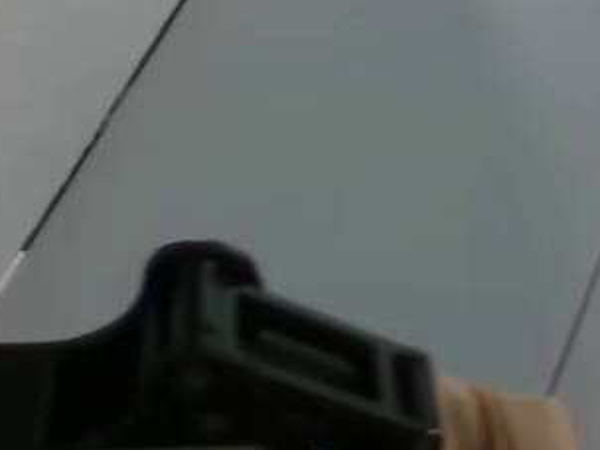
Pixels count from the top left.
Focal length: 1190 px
What's the z-distance of pixel (409,36) from the camera (cm)? Digits only. 74.8
What's the depth to pixel (188,231) (cm)? Digits only. 73.9
For the log: distance between pixel (447,139) and pixel (409,36) (cm)? Digits only. 10.0
